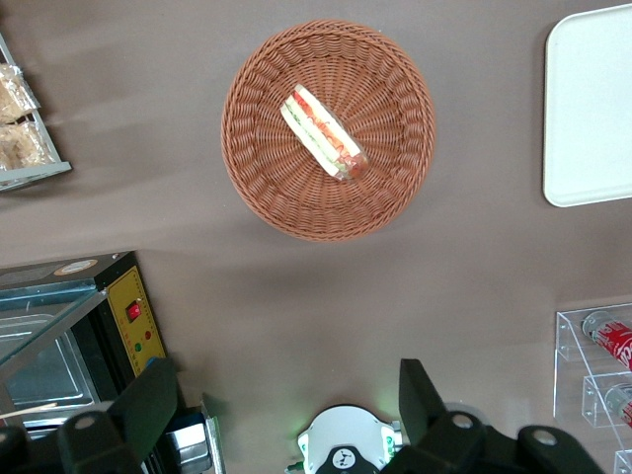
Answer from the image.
* **cream tray pixel:** (591, 109)
* **pixel of the reddish-brown wicker basket:** (257, 178)
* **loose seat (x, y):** Not in frame.
* **yellow panel pixel:** (134, 316)
* **sandwich (x, y):** (323, 132)
